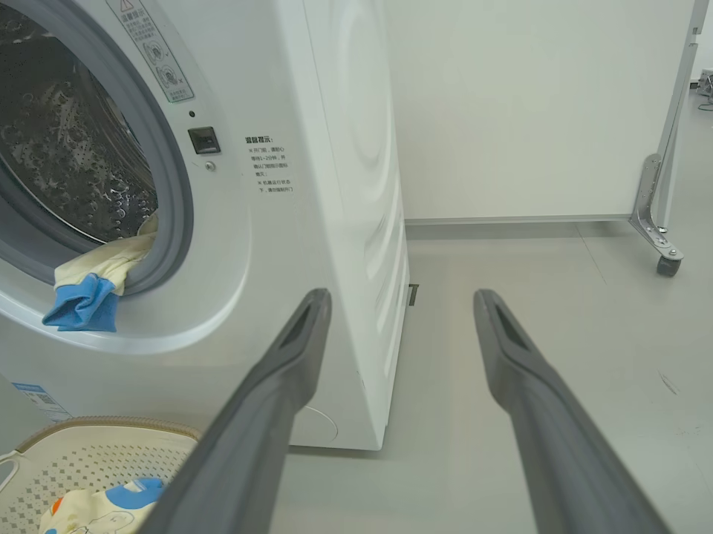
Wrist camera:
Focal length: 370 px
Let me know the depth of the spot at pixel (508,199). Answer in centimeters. It's 91.4 cm away.
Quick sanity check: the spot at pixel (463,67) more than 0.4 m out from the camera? Yes.
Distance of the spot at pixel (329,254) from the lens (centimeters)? It's roughly 33.0 cm from the lens.
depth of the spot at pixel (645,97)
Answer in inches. I'd estimate 29.3 in.
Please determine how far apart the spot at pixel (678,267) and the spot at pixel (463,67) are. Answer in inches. 25.4 in
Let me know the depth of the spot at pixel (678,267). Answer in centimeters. The camera is 74.1 cm from the spot at pixel (678,267).
